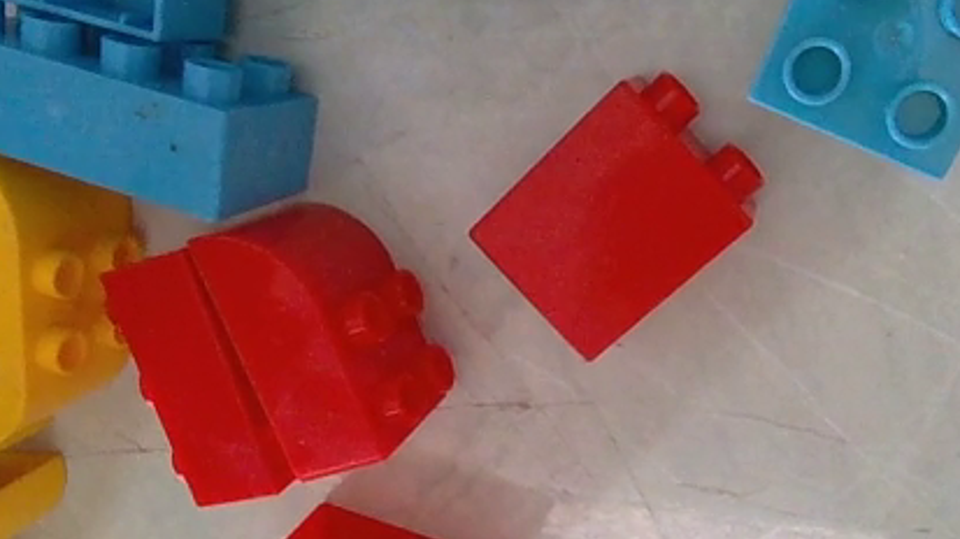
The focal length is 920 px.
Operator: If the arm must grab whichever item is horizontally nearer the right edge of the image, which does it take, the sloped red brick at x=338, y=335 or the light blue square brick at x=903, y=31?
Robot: The light blue square brick.
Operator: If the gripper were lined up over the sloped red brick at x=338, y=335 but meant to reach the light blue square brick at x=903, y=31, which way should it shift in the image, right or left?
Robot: Right.
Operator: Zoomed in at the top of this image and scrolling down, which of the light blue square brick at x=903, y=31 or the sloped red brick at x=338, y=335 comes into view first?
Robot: The light blue square brick.
